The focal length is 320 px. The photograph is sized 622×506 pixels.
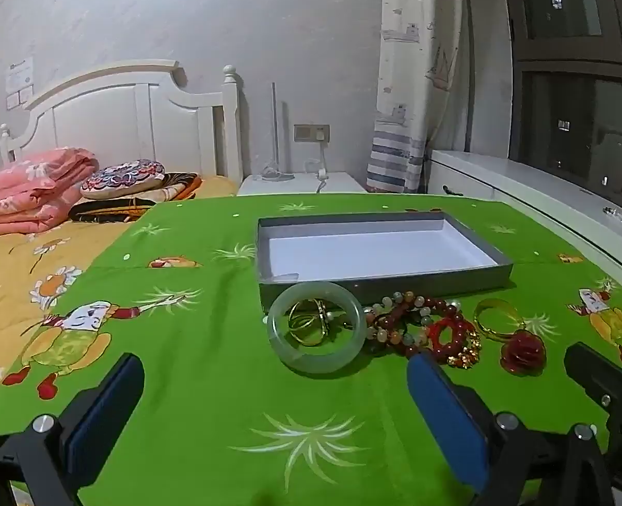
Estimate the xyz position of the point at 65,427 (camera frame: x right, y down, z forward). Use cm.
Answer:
(-6.3, 4.5, 5.5)

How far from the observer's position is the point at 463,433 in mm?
69

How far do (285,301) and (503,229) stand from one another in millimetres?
456

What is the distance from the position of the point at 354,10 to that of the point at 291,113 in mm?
660

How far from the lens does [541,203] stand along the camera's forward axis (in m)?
0.546

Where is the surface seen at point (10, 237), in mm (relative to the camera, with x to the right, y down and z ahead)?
(-1292, -87, 921)

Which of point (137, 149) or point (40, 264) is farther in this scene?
point (137, 149)

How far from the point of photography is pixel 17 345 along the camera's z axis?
1.335 ft

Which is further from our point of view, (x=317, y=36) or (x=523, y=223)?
(x=317, y=36)

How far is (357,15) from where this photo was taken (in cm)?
126.1

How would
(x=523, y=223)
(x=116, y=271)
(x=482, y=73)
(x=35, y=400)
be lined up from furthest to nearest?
(x=482, y=73) > (x=523, y=223) > (x=116, y=271) > (x=35, y=400)

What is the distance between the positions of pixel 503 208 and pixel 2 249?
1659 millimetres

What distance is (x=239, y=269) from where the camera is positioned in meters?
0.367

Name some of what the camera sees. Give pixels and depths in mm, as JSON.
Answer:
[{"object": "white headboard", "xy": [127, 118], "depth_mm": 1316}, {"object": "green cartoon-print cloth", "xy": [200, 391], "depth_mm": 206}]

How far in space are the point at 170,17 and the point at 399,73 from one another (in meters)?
1.145

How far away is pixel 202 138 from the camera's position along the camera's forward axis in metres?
1.422

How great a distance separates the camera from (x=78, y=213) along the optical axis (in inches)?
41.06

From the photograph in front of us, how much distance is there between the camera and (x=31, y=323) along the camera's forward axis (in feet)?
1.545
